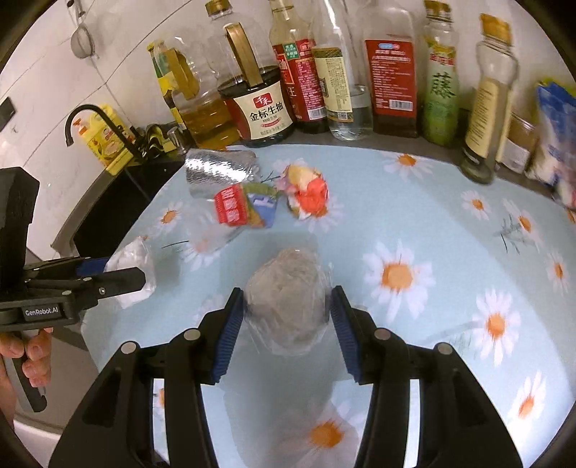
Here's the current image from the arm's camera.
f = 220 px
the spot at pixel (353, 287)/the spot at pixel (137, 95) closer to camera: spot at pixel (353, 287)
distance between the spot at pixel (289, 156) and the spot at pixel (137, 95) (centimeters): 59.2
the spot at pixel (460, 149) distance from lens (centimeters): 21.7
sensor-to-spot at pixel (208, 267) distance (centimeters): 22.4
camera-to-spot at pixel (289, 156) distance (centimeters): 29.6
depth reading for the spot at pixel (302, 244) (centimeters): 20.8
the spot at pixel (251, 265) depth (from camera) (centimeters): 21.0
